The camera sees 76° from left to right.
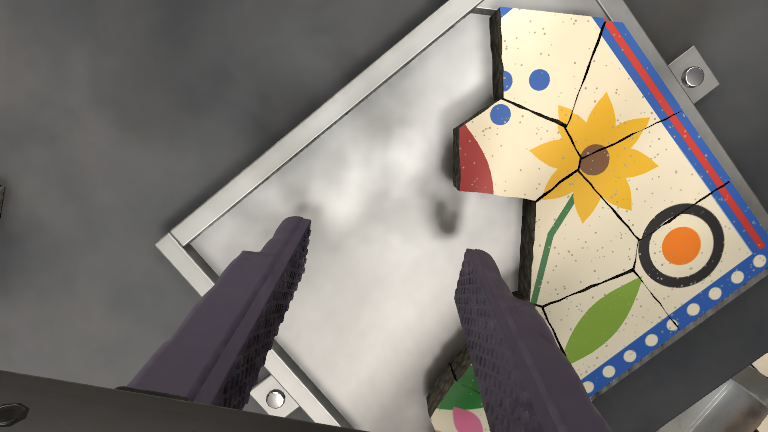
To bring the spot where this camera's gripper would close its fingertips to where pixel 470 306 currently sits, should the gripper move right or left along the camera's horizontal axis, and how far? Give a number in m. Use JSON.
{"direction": "right", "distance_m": 0.032}

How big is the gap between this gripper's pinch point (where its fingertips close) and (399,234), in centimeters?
4.0

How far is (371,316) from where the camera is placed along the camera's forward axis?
0.252 meters

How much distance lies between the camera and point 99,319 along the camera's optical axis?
255mm

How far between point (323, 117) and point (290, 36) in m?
0.045

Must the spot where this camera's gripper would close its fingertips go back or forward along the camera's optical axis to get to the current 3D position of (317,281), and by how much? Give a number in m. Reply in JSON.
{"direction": "forward", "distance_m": 0.042}

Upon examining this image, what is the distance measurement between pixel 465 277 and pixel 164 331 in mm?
164

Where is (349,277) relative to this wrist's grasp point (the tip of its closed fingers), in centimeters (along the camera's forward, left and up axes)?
(4.2, 1.8, -1.3)

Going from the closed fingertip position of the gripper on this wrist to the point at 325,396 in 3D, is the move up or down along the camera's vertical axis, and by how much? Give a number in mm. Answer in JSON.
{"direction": "down", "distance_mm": 77}

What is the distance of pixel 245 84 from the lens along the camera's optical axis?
0.782 ft

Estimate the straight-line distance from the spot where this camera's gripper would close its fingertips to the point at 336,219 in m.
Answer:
0.047

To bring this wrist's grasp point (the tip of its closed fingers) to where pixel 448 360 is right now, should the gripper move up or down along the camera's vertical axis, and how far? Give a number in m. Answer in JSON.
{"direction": "down", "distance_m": 0.057}

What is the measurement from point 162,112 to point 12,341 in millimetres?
146

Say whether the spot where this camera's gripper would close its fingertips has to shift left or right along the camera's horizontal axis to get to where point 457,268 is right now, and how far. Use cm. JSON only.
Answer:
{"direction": "right", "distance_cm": 3.7}

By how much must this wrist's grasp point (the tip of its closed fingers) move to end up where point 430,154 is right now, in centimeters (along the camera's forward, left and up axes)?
(3.3, -2.3, 4.9)

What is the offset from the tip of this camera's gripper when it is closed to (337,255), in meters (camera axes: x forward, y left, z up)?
(0.040, 0.024, -0.001)

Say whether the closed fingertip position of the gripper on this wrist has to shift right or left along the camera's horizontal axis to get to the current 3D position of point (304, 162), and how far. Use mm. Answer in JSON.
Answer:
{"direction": "left", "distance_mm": 39}

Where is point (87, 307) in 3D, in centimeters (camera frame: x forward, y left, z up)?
(25.4, 15.4, -4.7)

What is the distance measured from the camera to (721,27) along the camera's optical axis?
238mm

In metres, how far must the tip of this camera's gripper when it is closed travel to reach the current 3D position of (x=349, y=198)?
0.048
